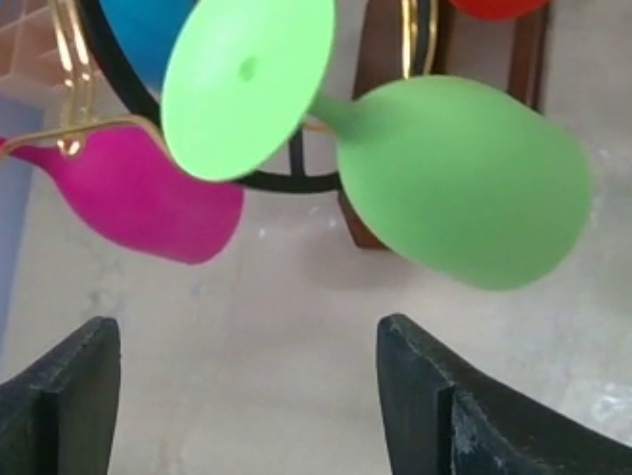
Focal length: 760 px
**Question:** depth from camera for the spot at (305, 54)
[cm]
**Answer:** 21

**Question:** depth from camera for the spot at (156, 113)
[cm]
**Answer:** 33

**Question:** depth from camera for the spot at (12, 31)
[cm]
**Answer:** 81

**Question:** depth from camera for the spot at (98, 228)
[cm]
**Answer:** 43

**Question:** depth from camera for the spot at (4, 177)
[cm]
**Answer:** 89

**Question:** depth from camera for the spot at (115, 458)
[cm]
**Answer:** 66

